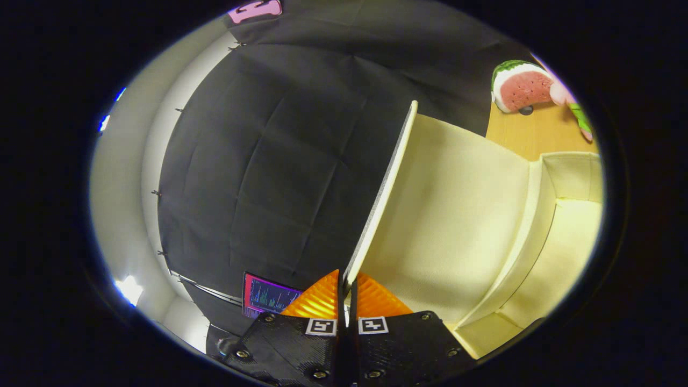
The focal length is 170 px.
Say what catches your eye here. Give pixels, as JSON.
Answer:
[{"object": "cream storage box", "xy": [570, 236]}, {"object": "raised lid", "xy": [382, 198]}, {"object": "dark cloth wall", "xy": [269, 162]}]

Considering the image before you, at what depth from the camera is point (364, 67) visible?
0.50m
